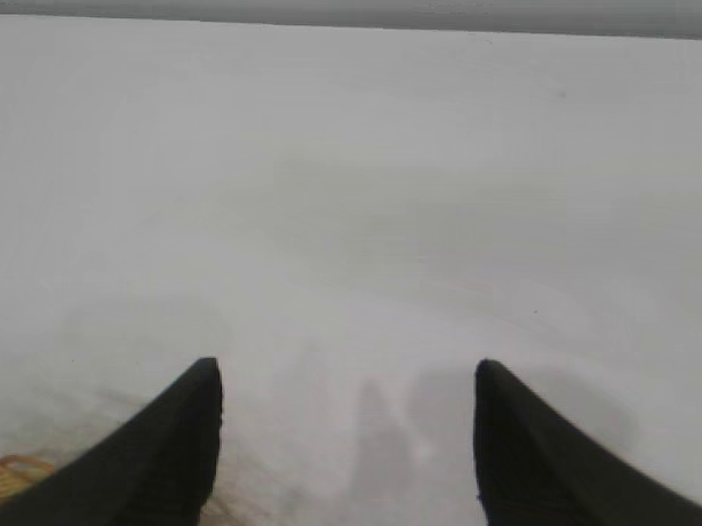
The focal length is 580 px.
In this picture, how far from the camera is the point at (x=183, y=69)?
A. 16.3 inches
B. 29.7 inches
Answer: A
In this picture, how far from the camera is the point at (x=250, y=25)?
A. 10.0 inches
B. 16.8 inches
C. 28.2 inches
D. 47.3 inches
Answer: B
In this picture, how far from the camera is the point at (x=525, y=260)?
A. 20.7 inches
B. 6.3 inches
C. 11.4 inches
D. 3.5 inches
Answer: C
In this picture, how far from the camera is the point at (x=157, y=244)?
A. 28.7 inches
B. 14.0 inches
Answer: B
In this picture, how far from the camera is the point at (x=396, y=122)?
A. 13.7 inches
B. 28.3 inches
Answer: A
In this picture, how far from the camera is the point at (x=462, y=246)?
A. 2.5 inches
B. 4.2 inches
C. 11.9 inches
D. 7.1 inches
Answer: C
